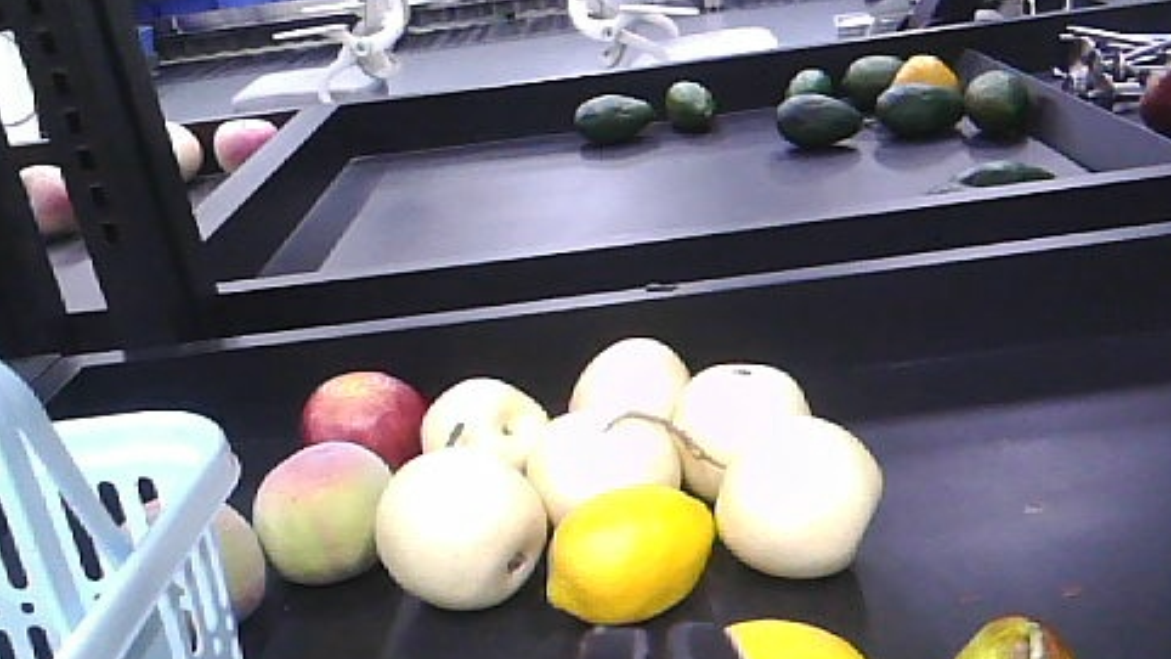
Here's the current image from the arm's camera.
Query: If the gripper picked up the apple, would it bring it closer to the camera or farther from the camera to place it at the yellow lemon?
Result: farther
Query: If the robot picked up the yellow lemon, would it need to carry it left or right to reach the apple?
Result: left
Query: With fingers that open to 100 millimetres, is the apple too wide for the gripper to close around it? Answer yes or no.
Result: no
Query: With respect to the image's vertical axis, is the yellow lemon displaced down or up from the apple?
Result: up
